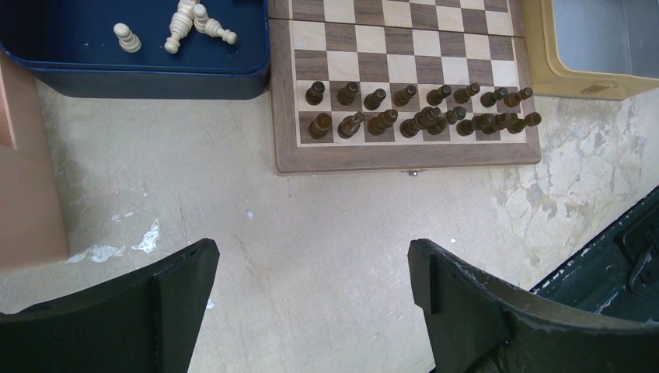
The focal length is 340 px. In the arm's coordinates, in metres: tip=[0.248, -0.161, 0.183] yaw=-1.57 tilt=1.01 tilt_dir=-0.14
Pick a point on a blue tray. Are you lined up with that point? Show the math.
Blue tray: pixel (58, 39)
Where the gripper would land, going straight down: (284, 244)
Gap right in the image ≈ -0.199 m
Gap up in the image ≈ 0.171 m
Image right, in the arm's axes = (cos(yaw), sin(yaw)) = (cos(-1.57), sin(-1.57)) = (0.001, -1.000)
Image up, in the arm's axes = (-sin(yaw), cos(yaw)) = (1.000, 0.001)
Move = gap right × image right + gap up × image up = -0.199 × (0.001, -1.000) + 0.171 × (1.000, 0.001) = (0.171, 0.199) m
Target = tip + move = (0.248, -0.161) + (0.171, 0.199) = (0.419, 0.038) m
Length of the move = √(0.171² + 0.199²) = 0.262 m
Lined up (within 0.02 m)? 0.262 ≥ 0.02, so no
